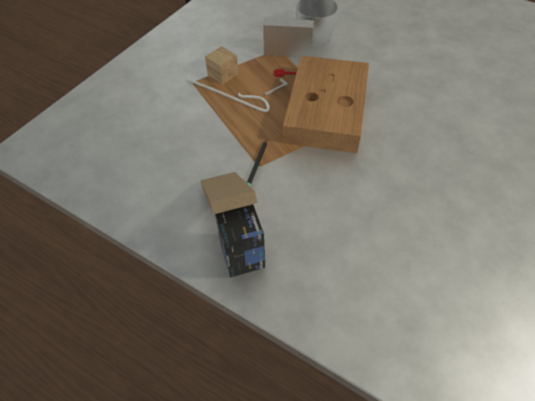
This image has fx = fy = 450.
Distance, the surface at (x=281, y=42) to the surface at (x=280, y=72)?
0.071m
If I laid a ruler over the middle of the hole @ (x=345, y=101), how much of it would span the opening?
0.033m
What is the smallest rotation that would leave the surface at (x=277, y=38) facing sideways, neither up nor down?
0°
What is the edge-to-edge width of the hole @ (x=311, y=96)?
0.027m
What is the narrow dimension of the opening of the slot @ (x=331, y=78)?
0.014m
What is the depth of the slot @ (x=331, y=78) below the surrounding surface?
0.004m
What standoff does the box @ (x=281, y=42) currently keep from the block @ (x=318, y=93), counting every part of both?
0.057m
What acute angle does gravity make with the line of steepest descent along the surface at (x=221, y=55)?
90°
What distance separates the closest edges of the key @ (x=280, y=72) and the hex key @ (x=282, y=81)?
0.011m
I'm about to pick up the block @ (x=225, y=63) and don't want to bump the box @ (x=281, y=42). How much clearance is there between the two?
0.087m
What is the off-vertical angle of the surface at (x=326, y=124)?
90°
